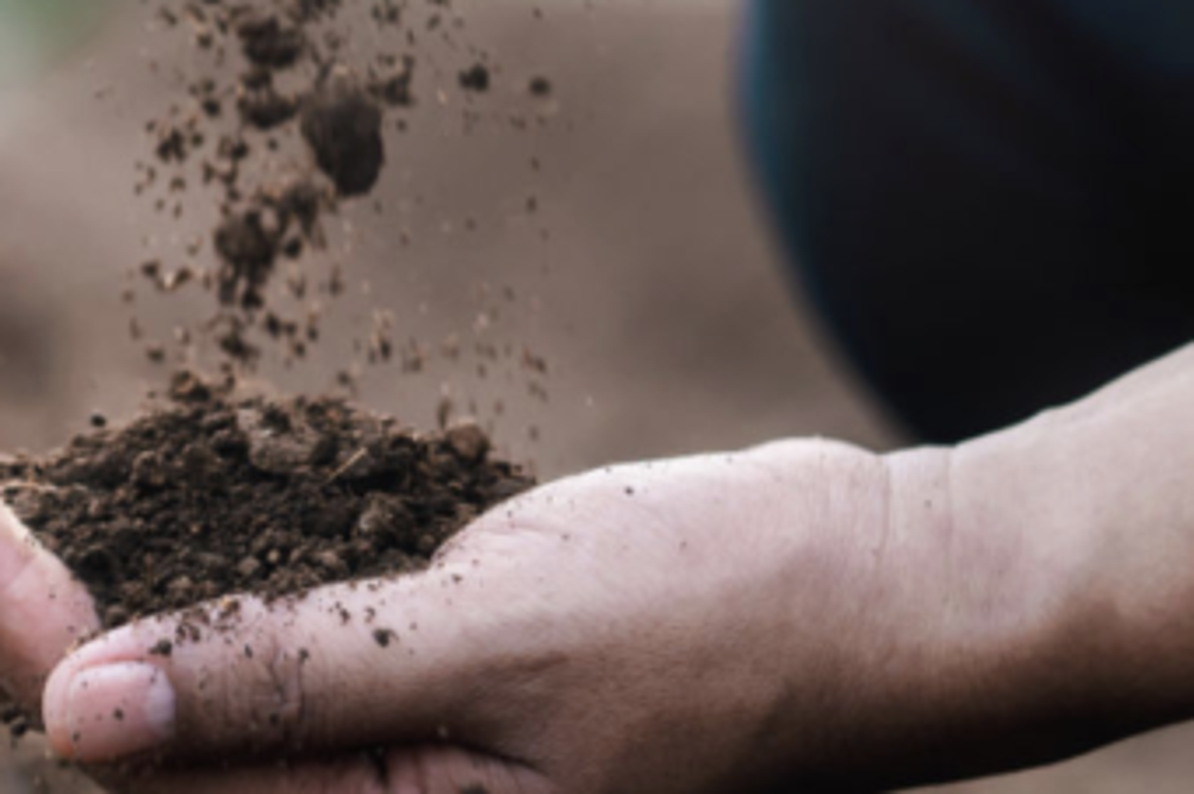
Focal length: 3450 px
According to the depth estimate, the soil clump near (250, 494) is 47.3 cm from the camera.
